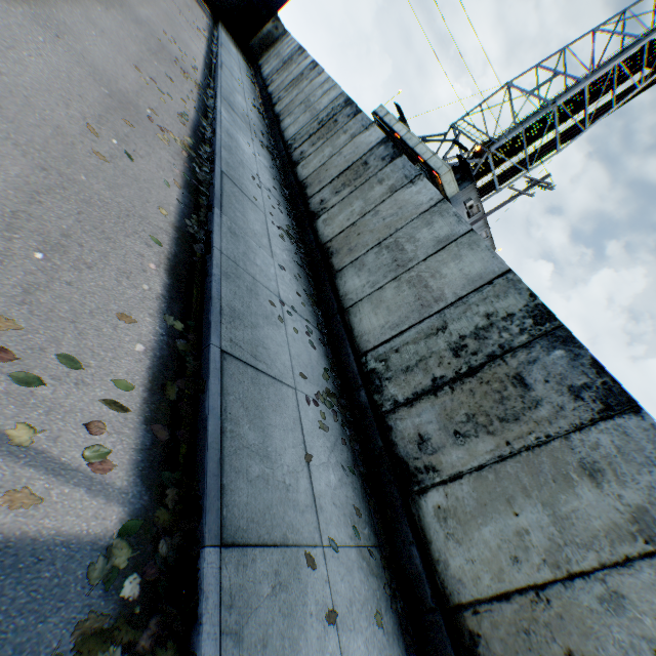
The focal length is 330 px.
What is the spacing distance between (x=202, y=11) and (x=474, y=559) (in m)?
27.5

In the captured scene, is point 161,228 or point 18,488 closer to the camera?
point 18,488

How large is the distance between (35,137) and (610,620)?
7219 millimetres

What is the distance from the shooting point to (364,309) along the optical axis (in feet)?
21.8

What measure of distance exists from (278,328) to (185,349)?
5.98ft

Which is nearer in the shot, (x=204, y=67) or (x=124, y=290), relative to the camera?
(x=124, y=290)

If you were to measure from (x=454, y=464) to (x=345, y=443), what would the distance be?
1.52 metres

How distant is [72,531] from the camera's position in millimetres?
1910

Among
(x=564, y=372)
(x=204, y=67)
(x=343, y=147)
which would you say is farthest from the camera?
(x=204, y=67)

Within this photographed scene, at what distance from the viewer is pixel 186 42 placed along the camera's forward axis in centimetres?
1118

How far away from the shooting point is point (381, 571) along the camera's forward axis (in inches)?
157

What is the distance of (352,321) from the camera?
6664mm

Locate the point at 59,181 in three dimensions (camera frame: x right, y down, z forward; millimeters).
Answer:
(-2635, -1436, 3225)

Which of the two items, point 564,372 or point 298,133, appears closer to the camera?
point 564,372

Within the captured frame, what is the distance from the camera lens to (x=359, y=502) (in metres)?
4.40

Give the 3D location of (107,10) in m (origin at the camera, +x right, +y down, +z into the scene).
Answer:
(-4.47, -6.43, 6.64)

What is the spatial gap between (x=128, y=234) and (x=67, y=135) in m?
1.30

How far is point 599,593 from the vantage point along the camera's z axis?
3176 mm

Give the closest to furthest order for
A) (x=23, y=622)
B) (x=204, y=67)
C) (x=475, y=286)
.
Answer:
(x=23, y=622)
(x=475, y=286)
(x=204, y=67)

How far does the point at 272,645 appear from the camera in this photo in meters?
2.35

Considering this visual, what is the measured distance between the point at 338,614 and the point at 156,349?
9.87 feet

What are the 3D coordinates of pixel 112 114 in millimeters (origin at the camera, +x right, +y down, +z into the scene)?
(-3099, -3069, 4711)

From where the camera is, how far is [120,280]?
3.21 meters
